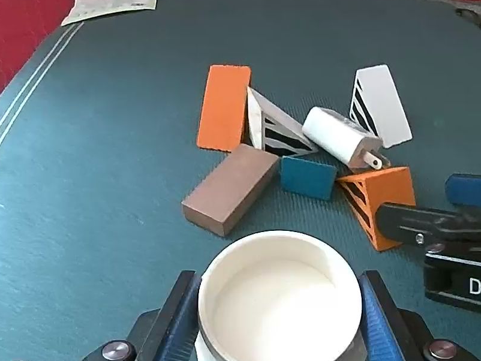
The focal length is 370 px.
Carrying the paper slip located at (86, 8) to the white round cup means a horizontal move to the right in the frame.
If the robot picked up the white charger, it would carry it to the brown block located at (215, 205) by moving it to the left in the frame.
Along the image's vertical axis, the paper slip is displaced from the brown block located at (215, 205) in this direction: up.
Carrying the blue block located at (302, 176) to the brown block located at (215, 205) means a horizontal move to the left in the frame.
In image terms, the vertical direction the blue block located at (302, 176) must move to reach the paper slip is up.
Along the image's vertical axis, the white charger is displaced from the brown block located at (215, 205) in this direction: up.
